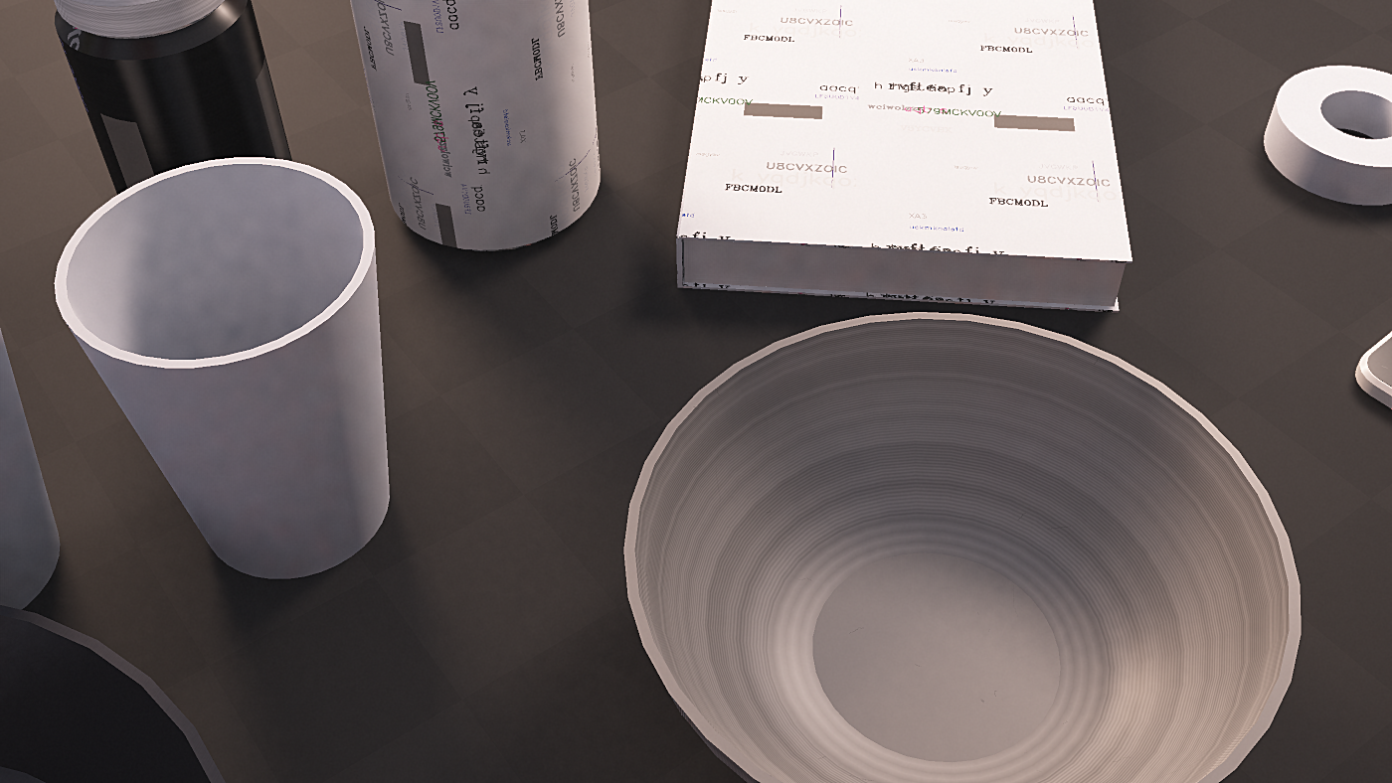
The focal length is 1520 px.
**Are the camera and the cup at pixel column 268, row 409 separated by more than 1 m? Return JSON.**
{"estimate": false}

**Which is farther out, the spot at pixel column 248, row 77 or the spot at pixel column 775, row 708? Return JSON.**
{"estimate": "spot at pixel column 248, row 77"}

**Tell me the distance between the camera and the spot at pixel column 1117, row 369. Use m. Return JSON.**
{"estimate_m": 0.456}

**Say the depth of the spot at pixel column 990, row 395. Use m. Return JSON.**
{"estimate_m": 0.479}

